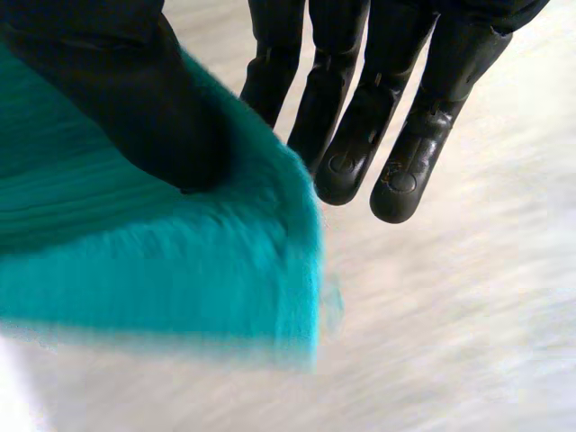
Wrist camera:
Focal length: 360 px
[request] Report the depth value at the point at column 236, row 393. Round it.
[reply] roughly 53 centimeters
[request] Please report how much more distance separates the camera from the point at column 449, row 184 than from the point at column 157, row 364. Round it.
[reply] roughly 9 centimeters
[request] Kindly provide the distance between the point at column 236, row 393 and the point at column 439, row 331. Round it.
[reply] roughly 35 centimeters
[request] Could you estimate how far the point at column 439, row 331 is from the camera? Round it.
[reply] roughly 60 centimeters
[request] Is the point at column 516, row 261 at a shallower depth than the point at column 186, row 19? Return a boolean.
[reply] false
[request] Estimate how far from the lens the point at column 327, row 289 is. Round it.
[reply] roughly 56 centimeters
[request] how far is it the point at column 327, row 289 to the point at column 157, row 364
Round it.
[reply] roughly 28 centimeters
